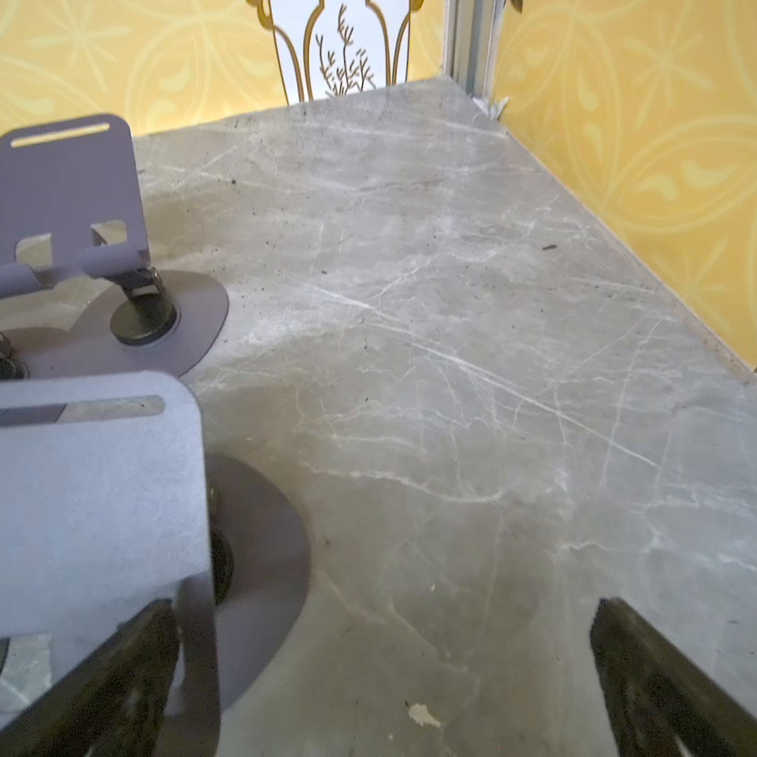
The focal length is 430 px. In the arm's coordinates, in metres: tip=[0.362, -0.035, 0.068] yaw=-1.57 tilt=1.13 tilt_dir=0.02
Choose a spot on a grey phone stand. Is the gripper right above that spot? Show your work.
Grey phone stand: pixel (64, 175)
Where the gripper would land: (388, 664)
Offset right in the image ≈ -0.131 m
Offset up in the image ≈ 0.151 m
Image right, in the arm's axes = (cos(yaw), sin(yaw)) = (cos(-1.57), sin(-1.57)) = (0.001, -1.000)
Image up, in the arm's axes = (-sin(yaw), cos(yaw)) = (1.000, 0.001)
Move = offset right * image right + offset up * image up = -0.131 * (0.001, -1.000) + 0.151 * (1.000, 0.001) = (0.151, 0.131) m
Target = tip + move = (0.362, -0.035) + (0.151, 0.131) = (0.513, 0.096) m
Distance to move = sqrt(0.151^2 + 0.131^2) = 0.200 m
Lined up (within 0.02 m)? 0.200 >= 0.02, so no
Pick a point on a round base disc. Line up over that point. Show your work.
Round base disc: pixel (178, 351)
Where the gripper would land: (388, 664)
Offset right in the image ≈ -0.108 m
Offset up in the image ≈ 0.129 m
Image right, in the arm's axes = (cos(yaw), sin(yaw)) = (cos(-1.57), sin(-1.57)) = (0.001, -1.000)
Image up, in the arm's axes = (-sin(yaw), cos(yaw)) = (1.000, 0.001)
Move = offset right * image right + offset up * image up = -0.108 * (0.001, -1.000) + 0.129 * (1.000, 0.001) = (0.129, 0.108) m
Target = tip + move = (0.362, -0.035) + (0.129, 0.108) = (0.491, 0.073) m
Distance to move = sqrt(0.129^2 + 0.108^2) = 0.168 m
Lined up to begin with (within 0.02 m)? 0.168 >= 0.02, so no
